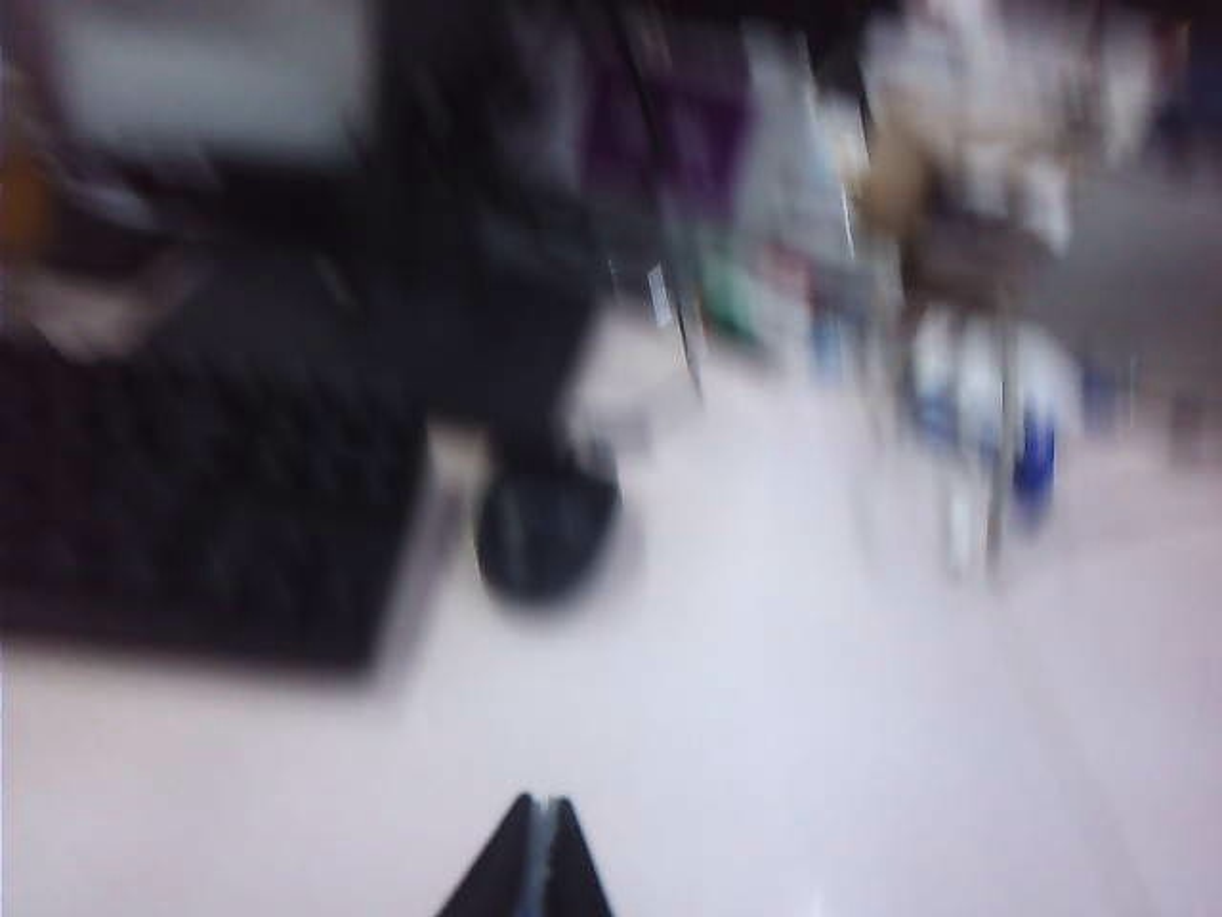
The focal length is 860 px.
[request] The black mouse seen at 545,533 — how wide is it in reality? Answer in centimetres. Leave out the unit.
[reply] 5.7
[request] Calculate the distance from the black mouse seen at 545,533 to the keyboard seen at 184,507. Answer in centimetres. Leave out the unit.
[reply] 13.3
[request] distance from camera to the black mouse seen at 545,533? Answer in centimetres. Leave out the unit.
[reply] 35.5
